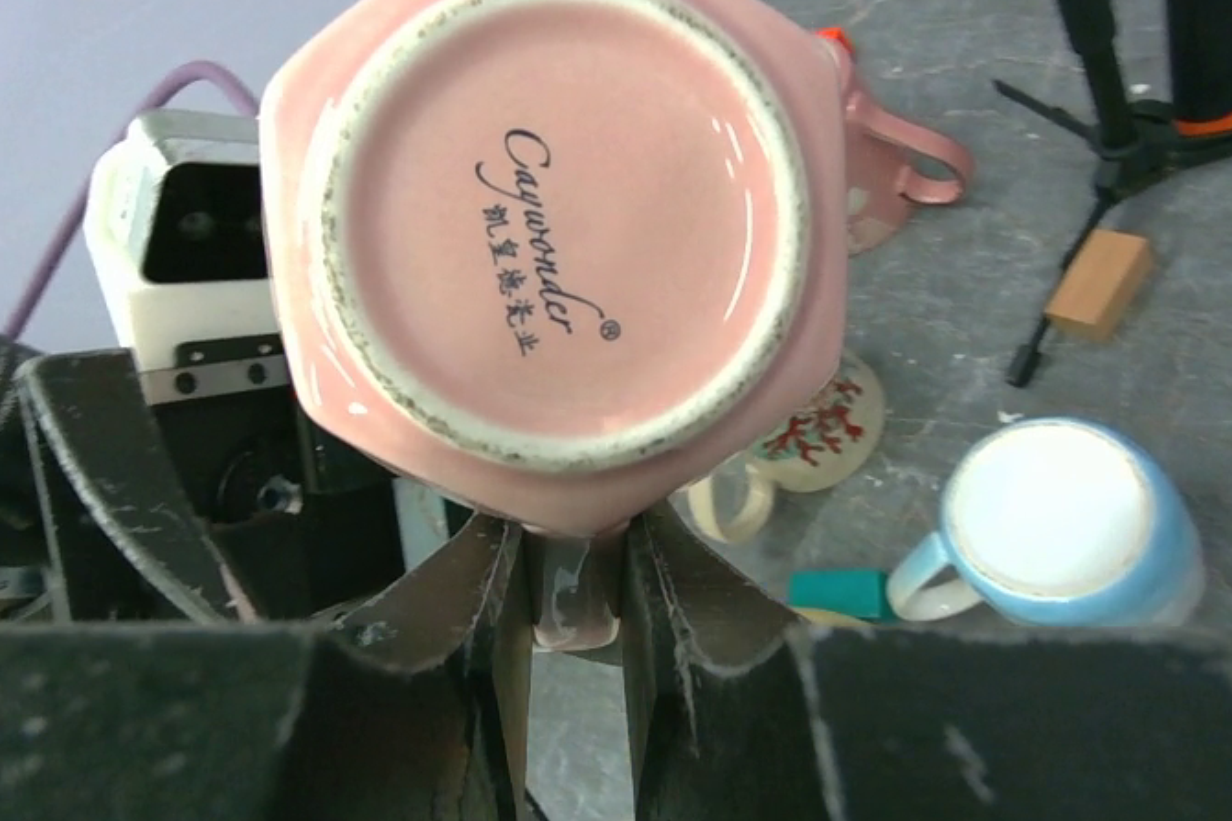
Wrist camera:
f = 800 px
[request] Scanning the photo from top to bottom, which of the wooden block seen at (1108,272) or the blue-grey mug seen at (1064,539) would you reach last?
[reply] the blue-grey mug
[request] Which of the pink faceted mug seen at (555,133) or the wooden block seen at (1108,272) could a straight wire from the camera reach using the shorter length?
[reply] the pink faceted mug
[request] From the camera's view, which of the two is not the leftmost: the wooden block seen at (1108,272) or the pink faceted mug seen at (555,133)?
[reply] the wooden block
